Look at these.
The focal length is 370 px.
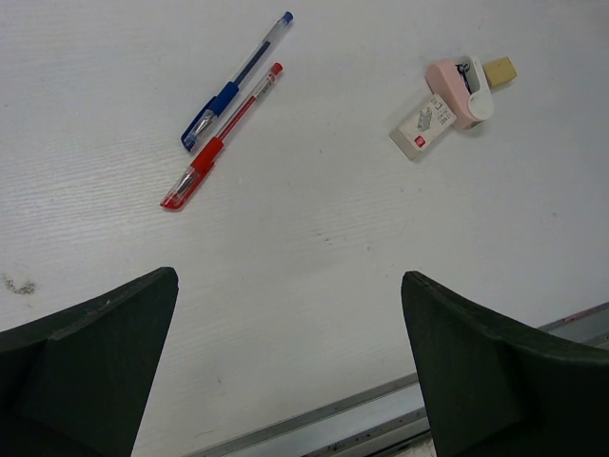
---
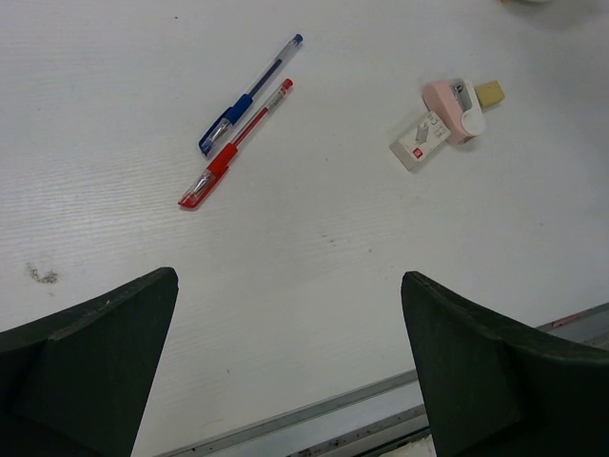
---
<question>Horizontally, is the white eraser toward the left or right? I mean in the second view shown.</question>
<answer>right</answer>
